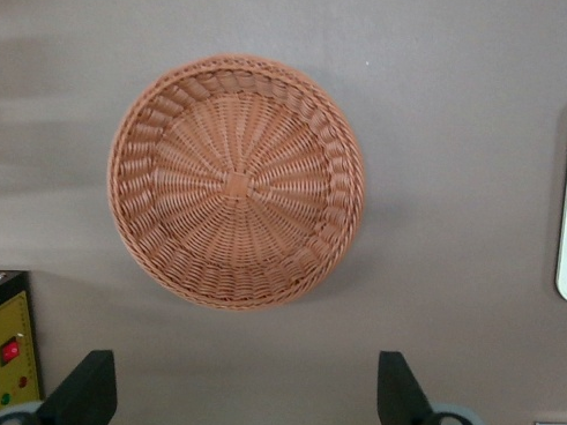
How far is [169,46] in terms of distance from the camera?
53.0cm

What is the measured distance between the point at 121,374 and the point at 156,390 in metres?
0.053

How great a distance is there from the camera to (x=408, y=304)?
58.7cm

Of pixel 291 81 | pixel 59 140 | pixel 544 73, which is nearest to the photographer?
pixel 291 81

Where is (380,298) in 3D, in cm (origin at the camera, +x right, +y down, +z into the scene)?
(12.7, 11.3, 58.7)

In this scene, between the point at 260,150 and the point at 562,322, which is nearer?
the point at 260,150

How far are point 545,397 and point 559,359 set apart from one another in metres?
0.059

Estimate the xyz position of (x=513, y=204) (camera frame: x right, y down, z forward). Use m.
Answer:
(0.286, -0.009, 0.556)

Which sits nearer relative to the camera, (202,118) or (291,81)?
(291,81)

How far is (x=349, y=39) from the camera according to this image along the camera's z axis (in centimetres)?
52.2

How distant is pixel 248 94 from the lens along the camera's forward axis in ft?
1.718

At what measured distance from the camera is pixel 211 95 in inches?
20.62

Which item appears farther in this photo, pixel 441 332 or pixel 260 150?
pixel 441 332

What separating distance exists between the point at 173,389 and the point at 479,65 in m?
0.579

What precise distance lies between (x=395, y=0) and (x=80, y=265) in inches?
20.15

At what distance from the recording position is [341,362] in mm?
608

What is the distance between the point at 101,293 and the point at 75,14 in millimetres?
350

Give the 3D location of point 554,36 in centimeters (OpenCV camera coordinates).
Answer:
(31.3, -20.3, 51.4)

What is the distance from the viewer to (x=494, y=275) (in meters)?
0.576

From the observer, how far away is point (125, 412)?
635 mm

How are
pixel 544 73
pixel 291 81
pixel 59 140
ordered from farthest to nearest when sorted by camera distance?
pixel 59 140 → pixel 544 73 → pixel 291 81

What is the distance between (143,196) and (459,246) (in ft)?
1.310

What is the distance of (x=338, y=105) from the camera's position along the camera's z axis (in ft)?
1.764
